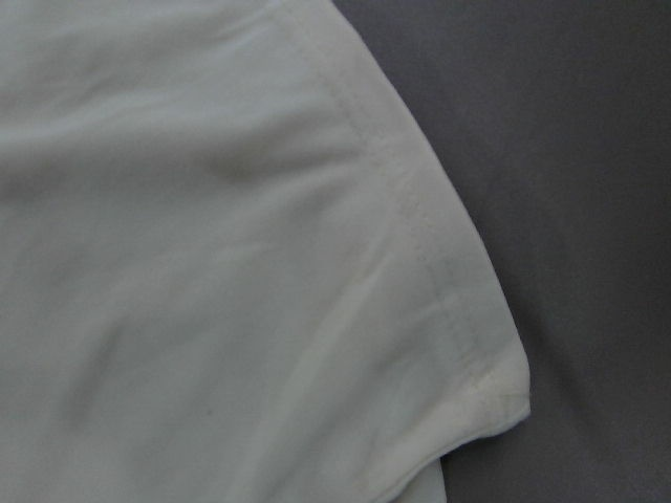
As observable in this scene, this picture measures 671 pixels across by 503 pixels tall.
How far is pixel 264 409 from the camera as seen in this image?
16.2 cm

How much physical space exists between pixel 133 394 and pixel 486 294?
0.123 metres

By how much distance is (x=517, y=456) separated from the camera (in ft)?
0.535

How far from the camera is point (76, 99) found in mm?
165

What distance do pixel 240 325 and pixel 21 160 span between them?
0.095m

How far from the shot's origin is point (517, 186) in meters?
0.165

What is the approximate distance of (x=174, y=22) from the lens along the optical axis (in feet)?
0.553

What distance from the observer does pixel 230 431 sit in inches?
6.40

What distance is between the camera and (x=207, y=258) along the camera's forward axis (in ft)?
0.537

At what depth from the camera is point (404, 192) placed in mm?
161

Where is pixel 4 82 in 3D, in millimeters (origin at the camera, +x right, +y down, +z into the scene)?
(-115, -58, 167)

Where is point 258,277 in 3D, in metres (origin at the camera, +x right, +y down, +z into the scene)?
(-0.026, 0.009, 0.163)

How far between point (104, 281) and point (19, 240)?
0.111 ft

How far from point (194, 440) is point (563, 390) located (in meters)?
0.126

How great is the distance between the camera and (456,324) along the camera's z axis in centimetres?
15.7

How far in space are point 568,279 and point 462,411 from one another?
57 mm

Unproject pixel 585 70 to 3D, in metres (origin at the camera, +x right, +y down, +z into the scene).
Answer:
(0.085, -0.062, 0.166)

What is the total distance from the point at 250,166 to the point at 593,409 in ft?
0.466
